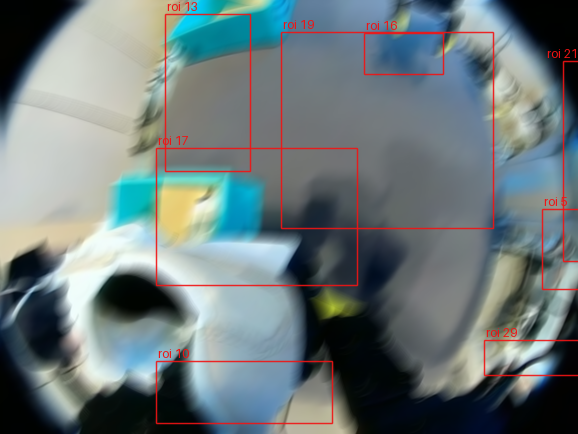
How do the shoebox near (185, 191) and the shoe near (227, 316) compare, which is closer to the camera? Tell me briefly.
The shoe.

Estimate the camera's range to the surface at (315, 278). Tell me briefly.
The depth is 361 millimeters.

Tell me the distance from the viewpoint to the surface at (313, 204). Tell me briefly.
The camera is 354 millimeters from the surface at (313, 204).

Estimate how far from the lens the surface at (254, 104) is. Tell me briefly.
362 millimeters from the camera.

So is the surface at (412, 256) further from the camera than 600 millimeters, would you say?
no

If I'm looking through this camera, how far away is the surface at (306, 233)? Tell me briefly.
Somewhere near 359 millimeters.

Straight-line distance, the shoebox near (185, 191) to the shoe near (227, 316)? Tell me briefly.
412 millimeters

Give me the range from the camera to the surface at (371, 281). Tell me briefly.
The depth is 342 millimeters.

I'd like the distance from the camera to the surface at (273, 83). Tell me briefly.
The depth is 351 millimeters.

